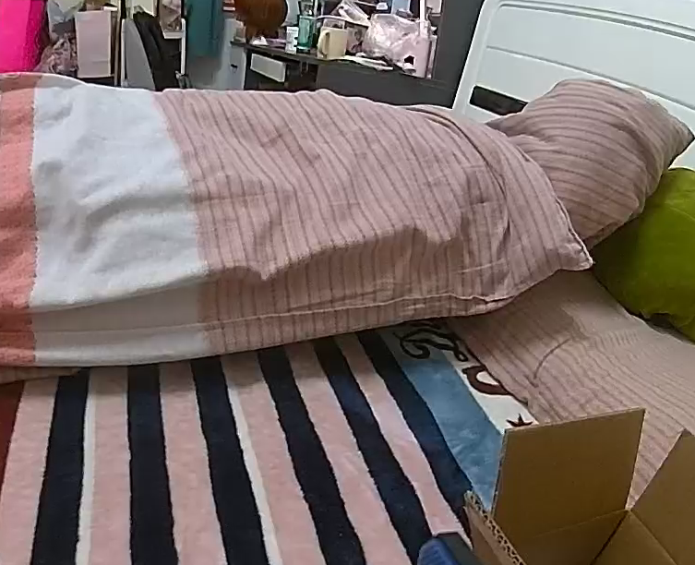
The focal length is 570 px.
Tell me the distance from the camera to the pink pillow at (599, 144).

63.6 cm

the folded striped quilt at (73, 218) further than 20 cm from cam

Yes

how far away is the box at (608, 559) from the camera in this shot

33.3 cm

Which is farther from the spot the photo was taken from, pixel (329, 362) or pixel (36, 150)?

Pixel (329, 362)

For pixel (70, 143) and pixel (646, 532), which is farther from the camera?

Pixel (70, 143)

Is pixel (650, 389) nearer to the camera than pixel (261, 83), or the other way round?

Pixel (650, 389)

